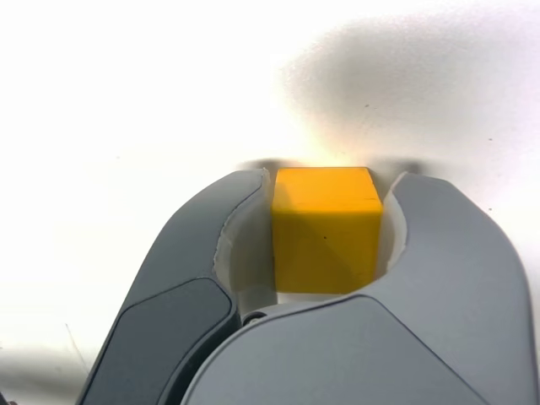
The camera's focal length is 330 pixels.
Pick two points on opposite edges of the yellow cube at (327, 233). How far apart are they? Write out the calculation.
True span ≈ 5.4 cm
Edge pixels: (327, 167), (327, 293)
Span in pixels = 293 - 167 = 126 px
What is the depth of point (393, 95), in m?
0.13
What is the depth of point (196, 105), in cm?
14.6
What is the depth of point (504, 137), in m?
0.14
